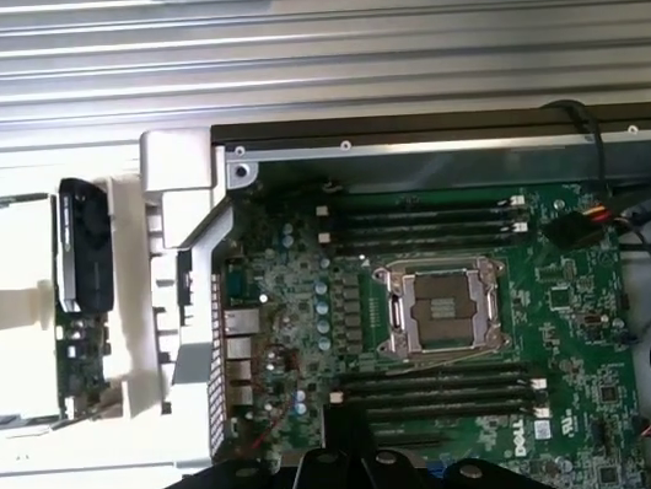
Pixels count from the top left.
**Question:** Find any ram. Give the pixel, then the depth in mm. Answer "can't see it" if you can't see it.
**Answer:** (x=432, y=403), 366 millimetres

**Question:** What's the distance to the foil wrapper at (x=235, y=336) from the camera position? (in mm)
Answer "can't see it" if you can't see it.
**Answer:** can't see it

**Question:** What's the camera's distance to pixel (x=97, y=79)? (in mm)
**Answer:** ~400 millimetres.

